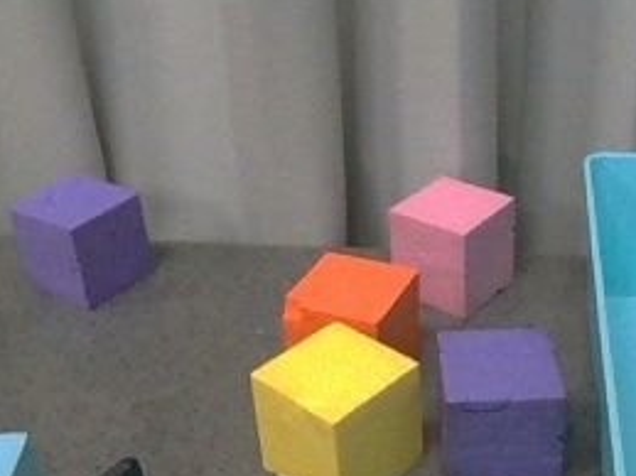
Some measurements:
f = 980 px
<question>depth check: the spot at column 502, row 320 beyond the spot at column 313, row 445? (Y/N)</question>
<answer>Y</answer>
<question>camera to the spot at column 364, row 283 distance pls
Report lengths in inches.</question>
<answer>21.7</answer>
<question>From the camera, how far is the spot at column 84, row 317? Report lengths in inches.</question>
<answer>25.9</answer>
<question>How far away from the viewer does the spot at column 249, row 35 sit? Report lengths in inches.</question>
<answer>25.5</answer>
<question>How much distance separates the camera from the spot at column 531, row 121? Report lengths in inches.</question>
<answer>27.0</answer>
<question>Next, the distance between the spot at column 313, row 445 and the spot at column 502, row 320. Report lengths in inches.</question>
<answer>8.0</answer>
